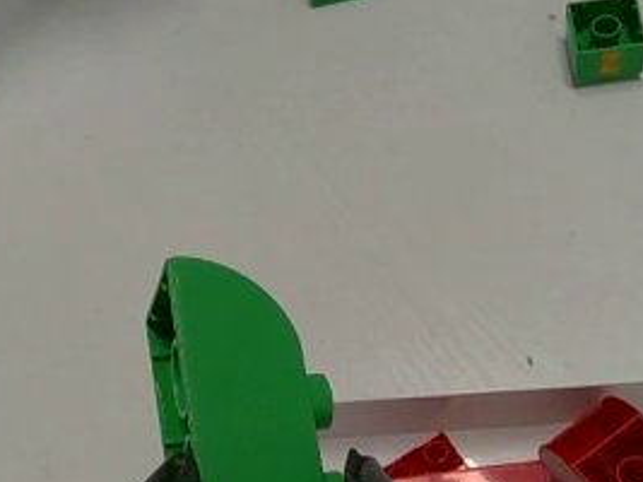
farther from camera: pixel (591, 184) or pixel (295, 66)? Pixel (295, 66).
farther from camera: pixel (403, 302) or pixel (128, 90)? Pixel (128, 90).
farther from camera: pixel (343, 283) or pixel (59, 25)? Pixel (59, 25).
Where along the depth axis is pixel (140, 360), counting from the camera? 42.4 cm.
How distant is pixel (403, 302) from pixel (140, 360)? 12.1 cm.
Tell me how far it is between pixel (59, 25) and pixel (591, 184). 31.1 cm.
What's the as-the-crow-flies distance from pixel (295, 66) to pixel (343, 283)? 13.4 cm.
